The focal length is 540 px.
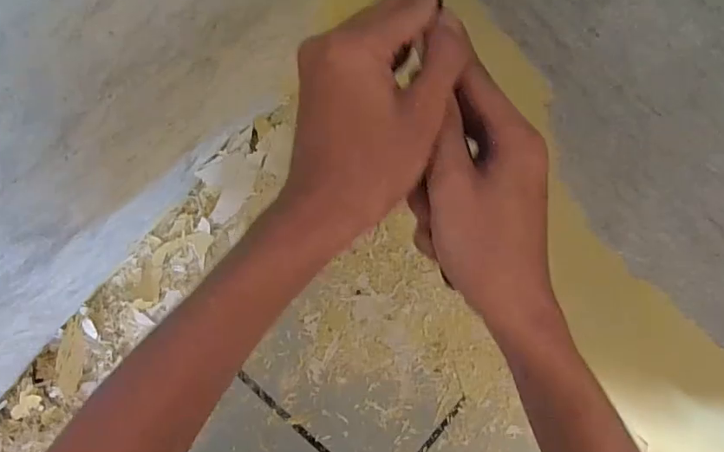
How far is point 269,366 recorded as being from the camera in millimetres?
516

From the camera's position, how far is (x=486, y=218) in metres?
0.232

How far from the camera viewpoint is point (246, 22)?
293 mm

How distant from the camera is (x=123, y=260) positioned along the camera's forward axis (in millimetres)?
496

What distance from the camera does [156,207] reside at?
45.8 cm

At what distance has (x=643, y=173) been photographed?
28.2 centimetres

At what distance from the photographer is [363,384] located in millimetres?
533
